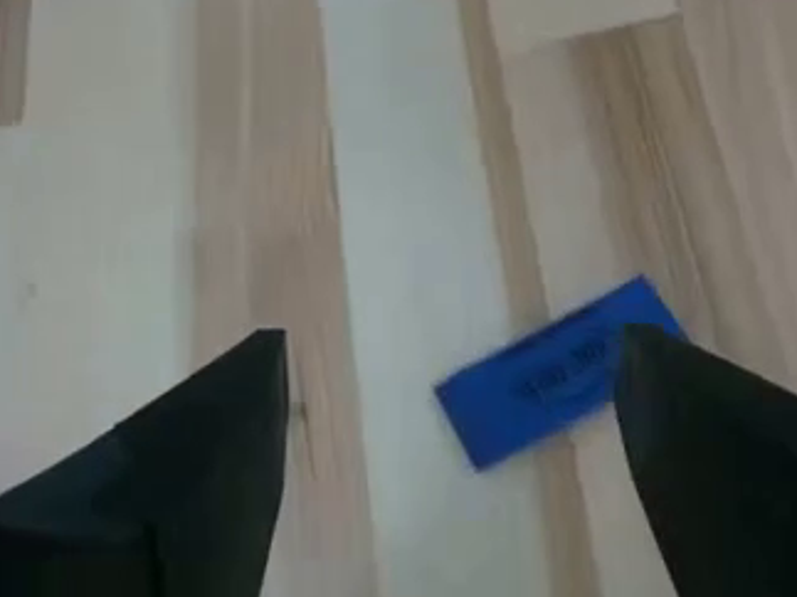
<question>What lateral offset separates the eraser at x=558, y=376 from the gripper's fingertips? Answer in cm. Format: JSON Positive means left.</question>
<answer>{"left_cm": -2.7}</answer>
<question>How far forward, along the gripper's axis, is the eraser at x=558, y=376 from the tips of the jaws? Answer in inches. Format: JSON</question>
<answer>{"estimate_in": 1.8}</answer>
